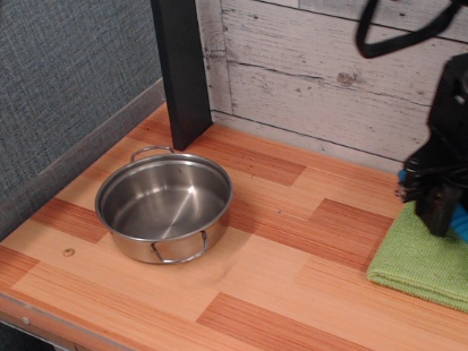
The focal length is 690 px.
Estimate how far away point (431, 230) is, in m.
0.463
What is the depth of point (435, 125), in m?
0.439
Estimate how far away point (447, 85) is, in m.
0.417
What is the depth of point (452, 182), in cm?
43.0
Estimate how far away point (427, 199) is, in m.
0.464
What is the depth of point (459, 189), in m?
0.434
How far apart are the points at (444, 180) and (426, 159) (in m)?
0.021
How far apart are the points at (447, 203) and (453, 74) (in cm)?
8.0
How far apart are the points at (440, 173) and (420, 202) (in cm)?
4.3
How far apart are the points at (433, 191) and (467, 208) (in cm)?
5.2
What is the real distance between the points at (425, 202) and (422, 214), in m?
0.011
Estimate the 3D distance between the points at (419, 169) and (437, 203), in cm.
3.5
